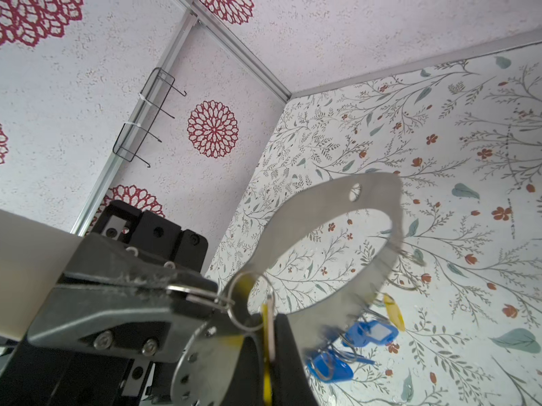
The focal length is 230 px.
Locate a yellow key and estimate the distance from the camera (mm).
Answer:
[266,381], 68 mm

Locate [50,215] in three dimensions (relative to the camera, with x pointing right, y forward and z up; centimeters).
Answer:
(-56.2, 57.8, -3.0)

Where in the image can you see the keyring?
[317, 207]

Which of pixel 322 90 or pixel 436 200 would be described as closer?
pixel 436 200

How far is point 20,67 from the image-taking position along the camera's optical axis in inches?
19.51

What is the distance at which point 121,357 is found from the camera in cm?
11.0

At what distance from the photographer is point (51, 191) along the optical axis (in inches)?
22.40

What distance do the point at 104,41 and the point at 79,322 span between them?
0.719 meters

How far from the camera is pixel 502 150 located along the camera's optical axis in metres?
0.288

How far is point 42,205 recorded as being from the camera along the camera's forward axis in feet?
1.855

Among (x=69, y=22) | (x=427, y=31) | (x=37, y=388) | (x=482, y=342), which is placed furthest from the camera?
(x=69, y=22)

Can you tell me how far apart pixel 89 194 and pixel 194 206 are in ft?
0.916

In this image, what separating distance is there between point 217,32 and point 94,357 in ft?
2.560

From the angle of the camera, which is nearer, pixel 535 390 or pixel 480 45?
pixel 535 390

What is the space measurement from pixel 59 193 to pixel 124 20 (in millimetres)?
444

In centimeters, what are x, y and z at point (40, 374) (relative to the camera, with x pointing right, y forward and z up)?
(-9.6, 9.6, -6.7)

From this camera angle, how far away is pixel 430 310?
0.935ft

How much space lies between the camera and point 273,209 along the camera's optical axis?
0.610 meters

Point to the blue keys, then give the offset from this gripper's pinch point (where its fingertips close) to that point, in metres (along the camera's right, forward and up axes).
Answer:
(371,332), offset (0.143, 0.230, -0.123)

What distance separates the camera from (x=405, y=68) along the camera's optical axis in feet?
1.488
